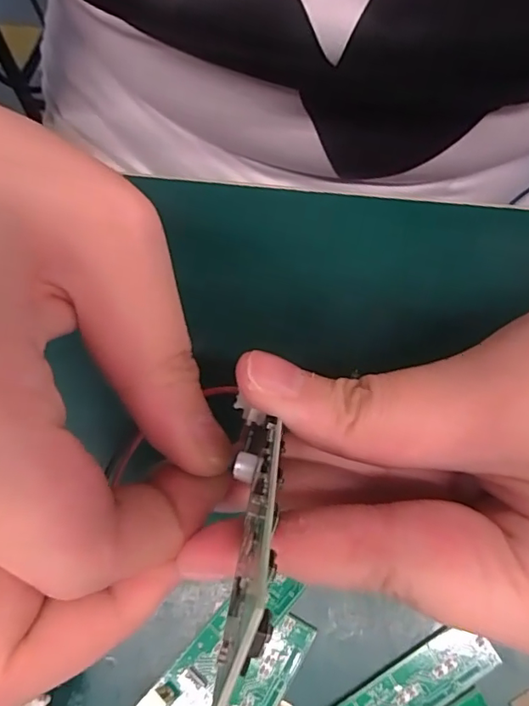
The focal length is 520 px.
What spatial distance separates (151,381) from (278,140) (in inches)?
7.77

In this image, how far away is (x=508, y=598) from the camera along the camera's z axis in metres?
0.077

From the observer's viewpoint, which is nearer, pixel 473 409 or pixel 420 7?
pixel 473 409

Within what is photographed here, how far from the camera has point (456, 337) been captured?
8.19 inches

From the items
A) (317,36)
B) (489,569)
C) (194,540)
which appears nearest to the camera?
(489,569)

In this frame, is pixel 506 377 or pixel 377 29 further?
pixel 377 29

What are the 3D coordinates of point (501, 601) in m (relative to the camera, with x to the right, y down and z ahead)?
(0.038, 0.040, 0.078)

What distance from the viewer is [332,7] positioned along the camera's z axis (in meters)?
0.174

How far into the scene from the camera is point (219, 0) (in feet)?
0.601

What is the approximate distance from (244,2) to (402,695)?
22.6 cm

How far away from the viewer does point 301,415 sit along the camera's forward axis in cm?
10.3

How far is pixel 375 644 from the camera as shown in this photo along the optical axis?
0.511ft

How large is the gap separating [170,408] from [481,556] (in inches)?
2.59

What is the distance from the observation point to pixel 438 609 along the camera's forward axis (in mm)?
84

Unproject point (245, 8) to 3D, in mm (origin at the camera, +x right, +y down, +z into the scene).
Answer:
(-5, -111, 183)

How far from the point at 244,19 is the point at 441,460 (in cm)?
16.4

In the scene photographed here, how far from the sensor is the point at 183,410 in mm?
110

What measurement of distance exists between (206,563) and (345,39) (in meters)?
0.167

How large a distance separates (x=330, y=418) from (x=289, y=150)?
0.681 feet

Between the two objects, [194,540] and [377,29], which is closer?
[194,540]

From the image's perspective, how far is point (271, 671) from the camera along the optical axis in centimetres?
15.5

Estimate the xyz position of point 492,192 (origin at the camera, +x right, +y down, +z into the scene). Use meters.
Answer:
(0.136, -0.094, 0.311)

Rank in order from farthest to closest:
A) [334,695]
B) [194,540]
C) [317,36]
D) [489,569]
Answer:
[317,36] → [334,695] → [194,540] → [489,569]
